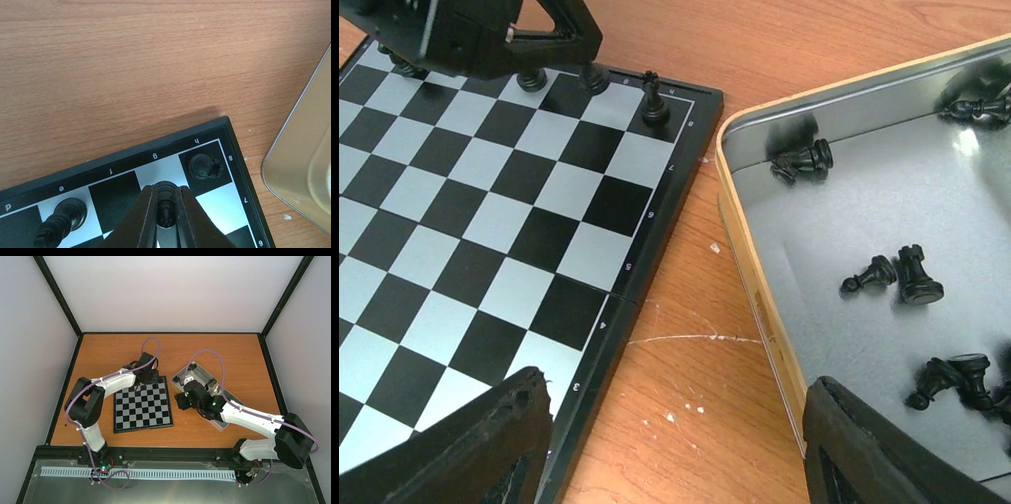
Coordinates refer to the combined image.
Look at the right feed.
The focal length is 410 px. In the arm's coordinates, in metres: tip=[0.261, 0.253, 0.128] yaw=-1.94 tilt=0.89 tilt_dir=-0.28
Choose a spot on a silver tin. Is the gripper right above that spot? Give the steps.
Silver tin: at (832, 226)
Where the gripper would land: (708, 407)
Error right in the picture ≈ 0.072 m
Error up in the picture ≈ 0.093 m
Picture right, in the arm's axes = (cos(yaw), sin(yaw)) = (cos(-1.94), sin(-1.94)) = (-0.361, -0.933)
Picture up, in the arm's axes = (-sin(yaw), cos(yaw)) = (0.933, -0.361)
Move = error right · picture right + error up · picture up = 0.072 · (-0.361, -0.933) + 0.093 · (0.933, -0.361) = (0.061, -0.101) m
Target = tip + move = (0.261, 0.253) + (0.061, -0.101) = (0.322, 0.152) m
Length of the move = √(0.061² + (-0.101)²) = 0.118 m
Lined up (within 0.02 m)? 0.118 ≥ 0.02, so no
